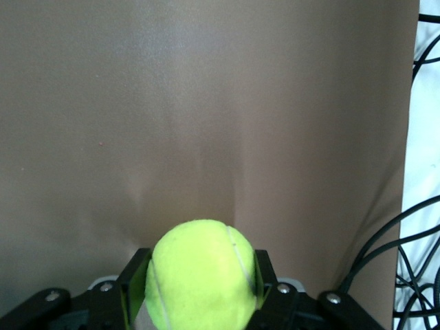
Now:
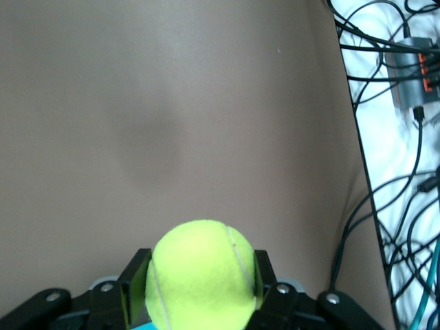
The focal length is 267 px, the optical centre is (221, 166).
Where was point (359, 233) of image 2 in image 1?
[377, 264]
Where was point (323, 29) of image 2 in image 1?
out of view
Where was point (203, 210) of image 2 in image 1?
[130, 173]
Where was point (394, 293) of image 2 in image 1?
out of view
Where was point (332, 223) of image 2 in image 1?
[344, 242]
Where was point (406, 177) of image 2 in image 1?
out of view
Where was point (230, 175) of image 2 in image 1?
[197, 120]
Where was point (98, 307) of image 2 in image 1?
on the gripper
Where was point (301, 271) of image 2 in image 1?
hidden
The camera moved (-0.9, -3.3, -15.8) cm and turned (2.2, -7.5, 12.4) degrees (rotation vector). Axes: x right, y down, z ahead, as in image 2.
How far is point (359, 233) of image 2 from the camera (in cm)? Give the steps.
Same point in image 1: (377, 264)
Lens distortion: small
Without the rotation = (377, 264) rotated by (-2.2, 7.5, -12.4) degrees = (452, 242)
Parallax in x = 452 - 359 = 93 px
Pixels from centre = 452 - 221 = 231 px
Depth = (focal length * move right - pixels from centre * move ahead) / parallax = (267 * (-0.9) - 231 * (-15.8)) / 93 = (-240.3 - (-3649.8)) / 93 = 3409.5 / 93 = 36.7 cm
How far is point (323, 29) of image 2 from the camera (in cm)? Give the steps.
Same point in image 1: out of view, so can't triangulate
Estimated depth: about 35.5 cm
